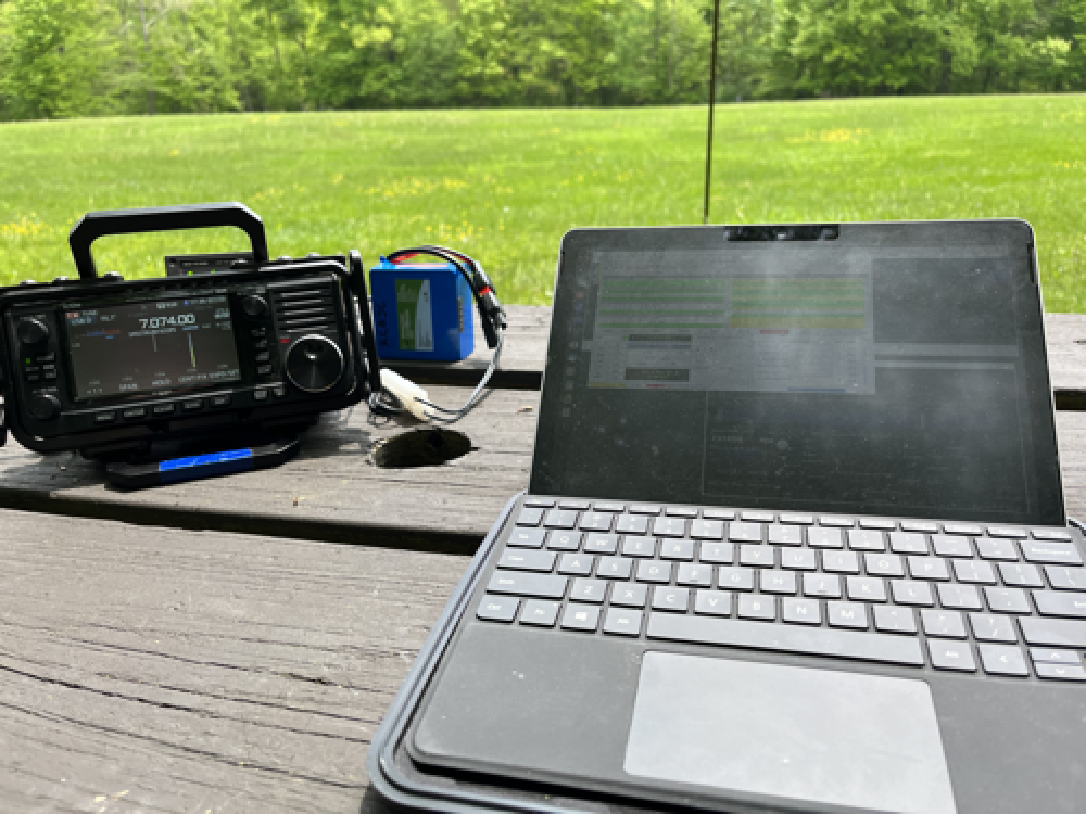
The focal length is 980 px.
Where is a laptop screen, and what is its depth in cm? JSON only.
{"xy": [804, 370], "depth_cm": 47.8}
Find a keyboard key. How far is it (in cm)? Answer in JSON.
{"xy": [787, 639], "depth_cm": 37.3}
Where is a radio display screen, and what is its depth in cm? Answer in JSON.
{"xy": [150, 346], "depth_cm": 54.0}
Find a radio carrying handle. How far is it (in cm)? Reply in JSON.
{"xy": [161, 224], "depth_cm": 55.9}
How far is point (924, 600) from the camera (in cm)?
38.7
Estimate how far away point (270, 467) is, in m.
0.56
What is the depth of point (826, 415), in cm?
46.7
